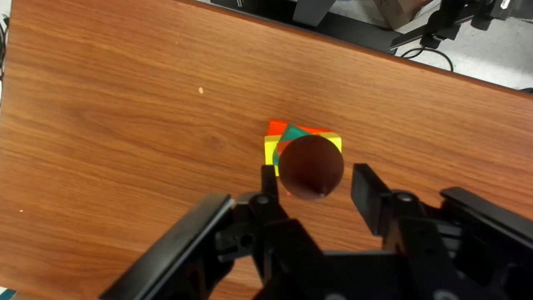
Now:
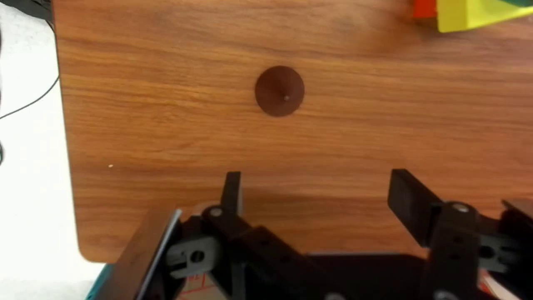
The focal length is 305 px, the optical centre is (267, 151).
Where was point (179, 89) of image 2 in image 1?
[83, 164]
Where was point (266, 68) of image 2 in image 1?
[151, 162]
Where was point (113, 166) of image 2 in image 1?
[23, 211]
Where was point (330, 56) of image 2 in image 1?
[200, 162]
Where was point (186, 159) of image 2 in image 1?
[80, 217]
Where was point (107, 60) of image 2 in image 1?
[33, 134]
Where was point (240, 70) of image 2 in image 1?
[130, 159]
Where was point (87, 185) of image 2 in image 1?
[1, 222]
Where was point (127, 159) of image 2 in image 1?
[35, 208]
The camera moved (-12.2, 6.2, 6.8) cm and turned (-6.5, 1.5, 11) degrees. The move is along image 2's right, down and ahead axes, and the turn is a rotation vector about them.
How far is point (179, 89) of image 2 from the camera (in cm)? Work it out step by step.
In image 1: (83, 164)
Lens distortion: small
Corrected for the turn = (83, 164) rotated by (6.5, -1.5, -11) degrees = (76, 166)
Parallax in x = 76 - 179 = -103 px
Pixels from centre = 76 - 267 = -191 px
Depth = (focal length × move right - pixels from centre × move ahead) / parallax = (305 × (-12.2) - (-191) × 6.8) / (-103) = (-3721 - (-1298.8)) / (-103) = -2422.2 / (-103) = 23.5 cm
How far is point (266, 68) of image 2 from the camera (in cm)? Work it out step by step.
In image 1: (151, 162)
Lens distortion: small
Corrected for the turn = (151, 162) rotated by (6.5, -1.5, -11) degrees = (143, 150)
Parallax in x = 143 - 266 = -123 px
Pixels from centre = 143 - 267 = -124 px
Depth = (focal length × move right - pixels from centre × move ahead) / parallax = (305 × (-12.2) - (-124) × 6.8) / (-123) = (-3721 - (-843.2)) / (-123) = -2877.8 / (-123) = 23.4 cm
